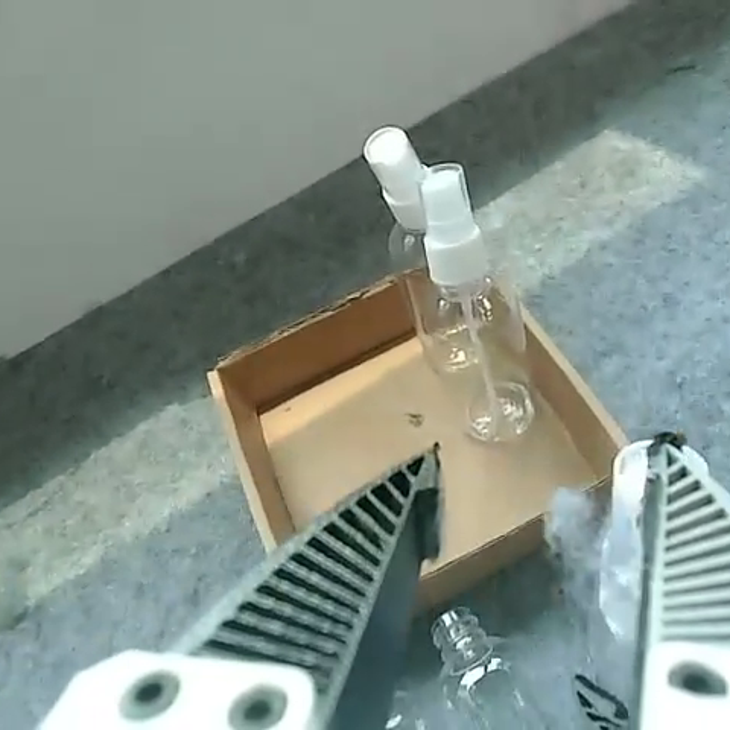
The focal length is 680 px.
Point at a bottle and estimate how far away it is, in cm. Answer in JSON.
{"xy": [476, 327], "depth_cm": 29.1}
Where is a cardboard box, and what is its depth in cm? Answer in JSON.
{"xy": [330, 402], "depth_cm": 37.1}
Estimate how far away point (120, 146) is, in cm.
40.3
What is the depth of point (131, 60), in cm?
37.9
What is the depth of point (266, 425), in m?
0.369
